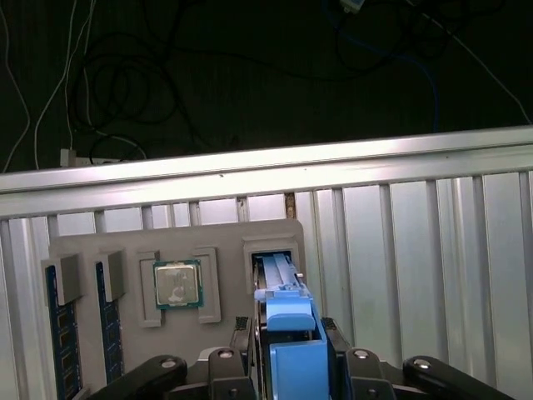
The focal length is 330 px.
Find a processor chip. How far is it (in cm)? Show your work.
Location: (178, 285)
Opposite edges: (176, 262), (179, 307)
Apparent span = √((179 - 176)² + (307 - 262)²) = 45 px
Physical span ≈ 3.6 cm
Depth = focal length × physical span / apparent span = 330 × 3.6 / 45 = 26.4 cm
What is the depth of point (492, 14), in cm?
110.9
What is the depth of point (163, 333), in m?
0.270
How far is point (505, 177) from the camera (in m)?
0.277
